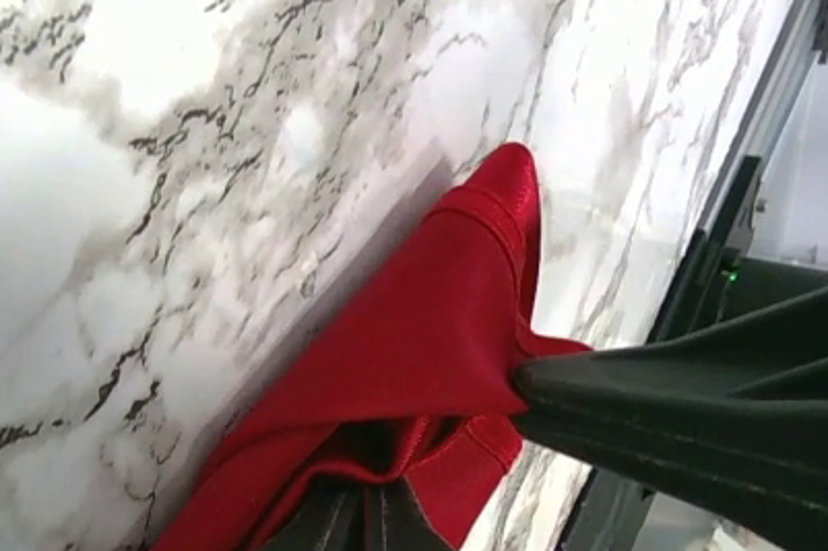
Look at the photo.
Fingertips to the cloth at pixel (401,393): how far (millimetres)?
27

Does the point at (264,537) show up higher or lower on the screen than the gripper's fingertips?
lower

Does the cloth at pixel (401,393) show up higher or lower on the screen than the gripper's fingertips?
higher

